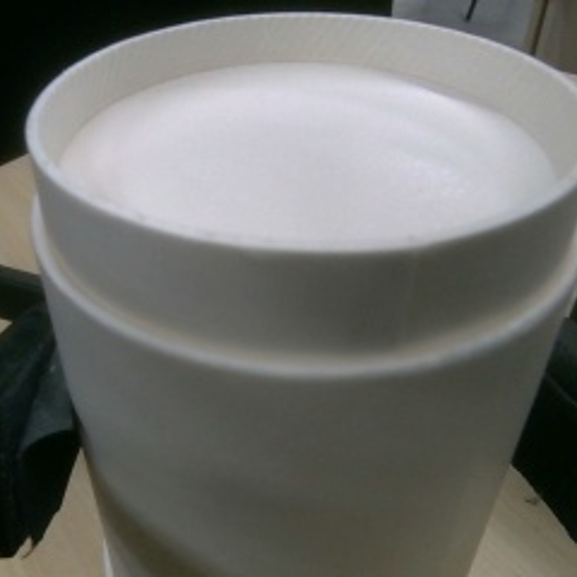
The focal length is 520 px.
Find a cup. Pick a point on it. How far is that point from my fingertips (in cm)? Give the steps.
Where the fingertips would meet: pixel (276, 319), depth ≈ 11.2 cm
Cup: pixel (304, 354), depth ≈ 4.5 cm
Ahead = object depth - fingertip depth = 4.5 - 11.2 = -6.7 cm
Right of the fingertips ≈ -0.3 cm
Down from the fingertips ≈ -0.1 cm
Total distance = sqrt(ahead^2 + right^2 + down^2) = sqrt((-6.7)^2 + (-0.3)^2 + (-0.1)^2) = 6.7 cm
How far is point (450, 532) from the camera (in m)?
0.067
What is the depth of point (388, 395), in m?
0.047
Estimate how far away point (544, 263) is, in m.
0.048
